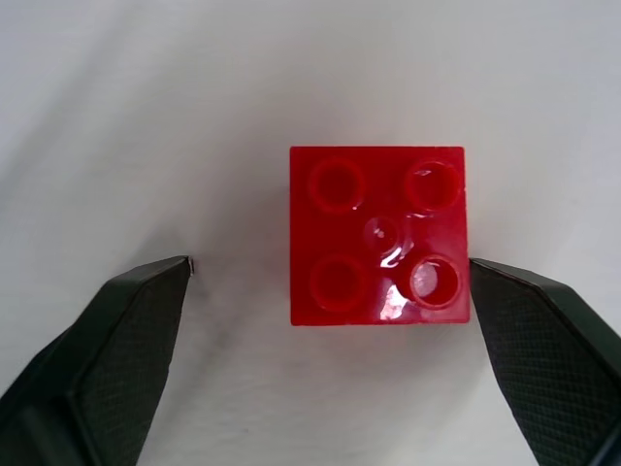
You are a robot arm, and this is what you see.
depth of the spot at column 300, row 350
(A) 418 mm (B) 824 mm (C) 212 mm (D) 107 mm
Answer: (D) 107 mm
The spot at column 306, row 181 vs the spot at column 343, row 360, which is nearer the lens?
(A) the spot at column 306, row 181 (B) the spot at column 343, row 360
Answer: (A) the spot at column 306, row 181
Next: the spot at column 191, row 242 or the spot at column 437, row 177, which is closer to the camera?
(A) the spot at column 191, row 242 (B) the spot at column 437, row 177
Answer: (B) the spot at column 437, row 177
Which object, the spot at column 576, row 427 or the spot at column 281, row 380, has more distance to the camera?
(A) the spot at column 576, row 427 (B) the spot at column 281, row 380
Answer: (B) the spot at column 281, row 380
Let me check the distance from the spot at column 343, row 360 to the spot at column 300, row 350.
(A) 12 mm (B) 24 mm
Answer: (A) 12 mm
How far from the spot at column 281, row 380 is the spot at column 191, row 242?
(A) 47 mm (B) 26 mm
Answer: (A) 47 mm
